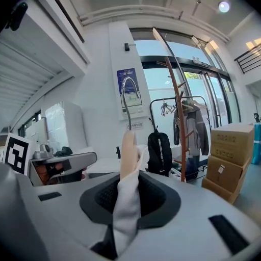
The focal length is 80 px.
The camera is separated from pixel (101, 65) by 1142 mm.
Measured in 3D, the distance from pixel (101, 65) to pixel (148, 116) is 1284 mm.
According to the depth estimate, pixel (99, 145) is 1158 mm from the camera.
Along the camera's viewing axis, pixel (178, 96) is 493 mm out.
